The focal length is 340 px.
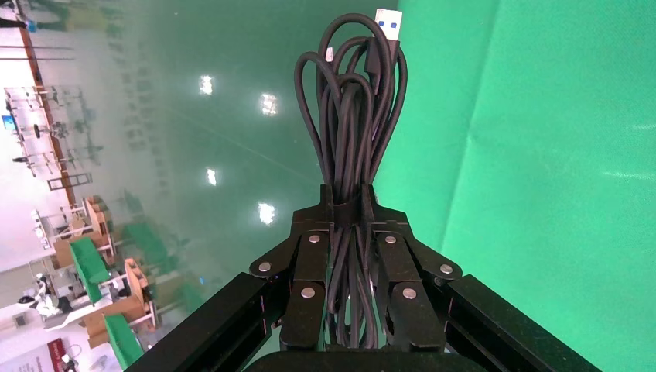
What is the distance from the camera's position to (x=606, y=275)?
309 millimetres

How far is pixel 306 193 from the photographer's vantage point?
0.573m

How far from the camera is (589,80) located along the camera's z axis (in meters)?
0.277

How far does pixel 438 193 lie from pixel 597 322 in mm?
197

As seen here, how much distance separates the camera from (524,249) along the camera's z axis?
35.2 cm

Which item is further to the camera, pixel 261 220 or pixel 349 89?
pixel 261 220

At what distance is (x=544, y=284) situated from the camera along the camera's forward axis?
349 millimetres

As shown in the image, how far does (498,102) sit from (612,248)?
0.166 m

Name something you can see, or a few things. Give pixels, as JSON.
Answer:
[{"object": "cable", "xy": [351, 116]}]

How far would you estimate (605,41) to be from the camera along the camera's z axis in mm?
263

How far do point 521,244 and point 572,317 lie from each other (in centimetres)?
8.6

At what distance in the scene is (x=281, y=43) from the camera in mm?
504

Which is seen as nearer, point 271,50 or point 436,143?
point 436,143

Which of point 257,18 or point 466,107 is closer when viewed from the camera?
point 466,107

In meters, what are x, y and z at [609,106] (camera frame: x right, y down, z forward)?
(0.230, -0.068, 0.273)

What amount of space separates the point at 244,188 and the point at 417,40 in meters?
0.473

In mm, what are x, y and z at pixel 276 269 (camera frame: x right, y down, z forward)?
(-17, 26, 110)

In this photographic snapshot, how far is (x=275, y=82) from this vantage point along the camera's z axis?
540 millimetres
